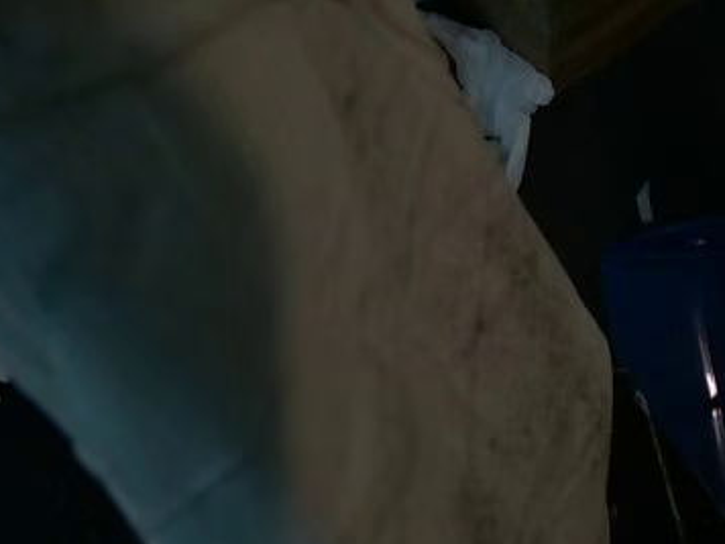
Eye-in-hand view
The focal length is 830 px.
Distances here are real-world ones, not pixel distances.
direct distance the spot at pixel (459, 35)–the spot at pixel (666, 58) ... 0.171 meters
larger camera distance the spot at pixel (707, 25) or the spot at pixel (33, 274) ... The spot at pixel (707, 25)
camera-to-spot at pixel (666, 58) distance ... 0.643 meters
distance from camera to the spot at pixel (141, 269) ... 0.087 meters
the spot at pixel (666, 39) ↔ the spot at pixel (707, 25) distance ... 0.036 meters
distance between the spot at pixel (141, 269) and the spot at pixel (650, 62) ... 0.637 meters
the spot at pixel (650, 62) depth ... 0.644 meters
